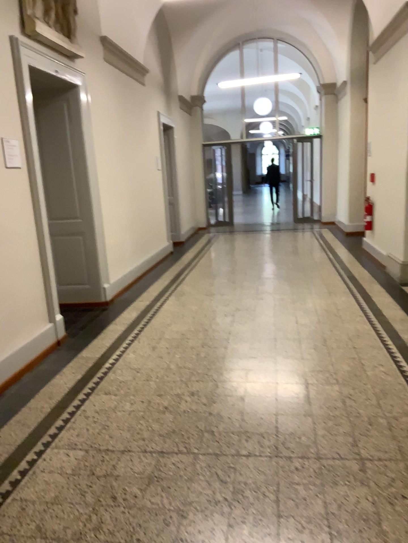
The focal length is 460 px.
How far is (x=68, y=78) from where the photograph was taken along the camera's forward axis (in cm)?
427

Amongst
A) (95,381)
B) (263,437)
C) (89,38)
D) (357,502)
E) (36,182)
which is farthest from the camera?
(89,38)

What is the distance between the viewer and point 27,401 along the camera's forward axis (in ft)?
9.82

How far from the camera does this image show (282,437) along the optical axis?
7.98 feet

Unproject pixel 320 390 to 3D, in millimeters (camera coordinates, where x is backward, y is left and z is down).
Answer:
(-2902, -739, 769)

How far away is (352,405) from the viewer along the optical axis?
270cm

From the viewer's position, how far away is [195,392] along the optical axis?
298 centimetres

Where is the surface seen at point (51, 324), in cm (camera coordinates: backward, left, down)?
(-382, 129, 46)

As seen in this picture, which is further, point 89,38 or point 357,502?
point 89,38

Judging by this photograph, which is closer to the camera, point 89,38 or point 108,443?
point 108,443

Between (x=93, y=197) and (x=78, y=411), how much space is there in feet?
8.92

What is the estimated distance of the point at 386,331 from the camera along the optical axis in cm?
387

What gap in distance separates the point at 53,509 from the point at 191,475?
630 millimetres

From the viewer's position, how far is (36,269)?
3672mm

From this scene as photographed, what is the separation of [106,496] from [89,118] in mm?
3839

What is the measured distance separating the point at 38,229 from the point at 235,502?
2.66 metres

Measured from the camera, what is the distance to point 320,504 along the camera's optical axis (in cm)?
193

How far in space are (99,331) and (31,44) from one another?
2.52 meters

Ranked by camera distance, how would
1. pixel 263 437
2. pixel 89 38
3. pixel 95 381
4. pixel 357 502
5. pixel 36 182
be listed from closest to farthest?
pixel 357 502 < pixel 263 437 < pixel 95 381 < pixel 36 182 < pixel 89 38

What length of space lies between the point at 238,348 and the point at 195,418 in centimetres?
108

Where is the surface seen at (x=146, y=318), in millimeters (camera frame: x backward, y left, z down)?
(-4566, 584, 485)

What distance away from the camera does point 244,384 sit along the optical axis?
10.0ft

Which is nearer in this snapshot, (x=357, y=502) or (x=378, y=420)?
(x=357, y=502)
